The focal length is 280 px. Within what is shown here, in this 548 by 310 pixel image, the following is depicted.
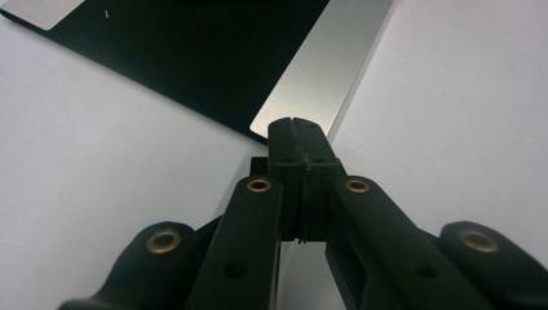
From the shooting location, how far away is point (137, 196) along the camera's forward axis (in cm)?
10.2

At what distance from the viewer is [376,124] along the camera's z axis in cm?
12.2

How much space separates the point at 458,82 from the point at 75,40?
0.182 metres

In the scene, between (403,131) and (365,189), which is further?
(403,131)

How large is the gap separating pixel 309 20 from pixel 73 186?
0.428 feet

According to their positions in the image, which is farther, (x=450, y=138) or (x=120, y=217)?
(x=450, y=138)

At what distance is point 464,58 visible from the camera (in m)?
0.141

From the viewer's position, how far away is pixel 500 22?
0.154 metres

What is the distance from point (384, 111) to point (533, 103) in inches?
2.93

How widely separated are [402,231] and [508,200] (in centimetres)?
8.7

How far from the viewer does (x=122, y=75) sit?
0.404 ft

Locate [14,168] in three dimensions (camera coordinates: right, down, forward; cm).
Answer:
(-9.6, 0.5, 10.3)

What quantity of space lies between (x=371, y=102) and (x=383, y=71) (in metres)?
0.020

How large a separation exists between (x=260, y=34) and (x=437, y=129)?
0.308ft

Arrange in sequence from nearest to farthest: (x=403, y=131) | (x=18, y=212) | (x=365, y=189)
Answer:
(x=365, y=189), (x=18, y=212), (x=403, y=131)

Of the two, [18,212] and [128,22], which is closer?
[18,212]

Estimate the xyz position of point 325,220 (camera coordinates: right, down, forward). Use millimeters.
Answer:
(15, 19, 80)

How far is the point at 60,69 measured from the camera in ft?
0.400

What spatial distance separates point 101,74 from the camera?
12.2 cm

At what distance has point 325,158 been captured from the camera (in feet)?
0.263

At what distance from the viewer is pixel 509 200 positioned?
4.43 inches

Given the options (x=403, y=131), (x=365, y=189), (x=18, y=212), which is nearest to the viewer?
(x=365, y=189)

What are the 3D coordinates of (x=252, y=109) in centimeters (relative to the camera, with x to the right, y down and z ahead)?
(-0.9, -2.0, 12.1)
